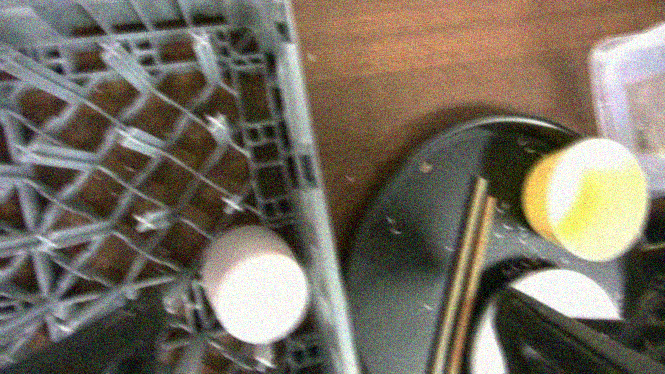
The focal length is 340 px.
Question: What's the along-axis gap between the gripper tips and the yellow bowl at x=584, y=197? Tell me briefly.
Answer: Estimated 25.1 cm.

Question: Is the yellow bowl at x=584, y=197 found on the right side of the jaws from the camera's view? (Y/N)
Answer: Y.

